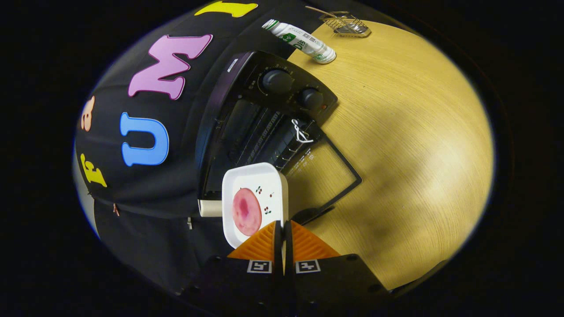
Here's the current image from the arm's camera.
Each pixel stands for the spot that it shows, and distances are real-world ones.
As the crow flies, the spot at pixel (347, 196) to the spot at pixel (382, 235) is 4.1 inches.
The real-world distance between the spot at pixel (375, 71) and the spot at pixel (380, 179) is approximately 9.0 inches.
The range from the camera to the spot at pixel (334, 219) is 9.5 inches.
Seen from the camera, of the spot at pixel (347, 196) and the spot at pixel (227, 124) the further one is the spot at pixel (347, 196).
